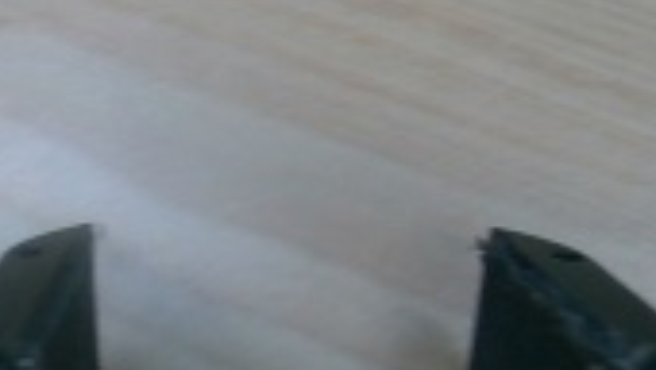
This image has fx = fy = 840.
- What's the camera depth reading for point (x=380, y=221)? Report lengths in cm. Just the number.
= 12.3
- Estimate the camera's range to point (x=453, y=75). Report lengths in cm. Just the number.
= 13.8
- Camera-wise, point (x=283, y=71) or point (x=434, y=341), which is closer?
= point (x=434, y=341)
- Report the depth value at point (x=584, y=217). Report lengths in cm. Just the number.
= 12.7
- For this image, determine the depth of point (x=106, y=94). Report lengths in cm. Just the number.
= 13.0
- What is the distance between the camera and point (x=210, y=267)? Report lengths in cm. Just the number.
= 11.7
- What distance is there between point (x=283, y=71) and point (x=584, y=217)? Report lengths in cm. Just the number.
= 5.0
